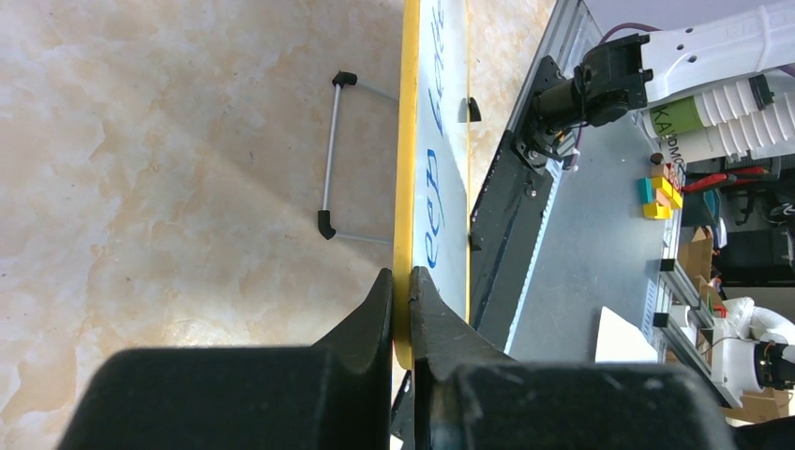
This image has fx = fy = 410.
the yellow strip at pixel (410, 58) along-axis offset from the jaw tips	2.7 inches
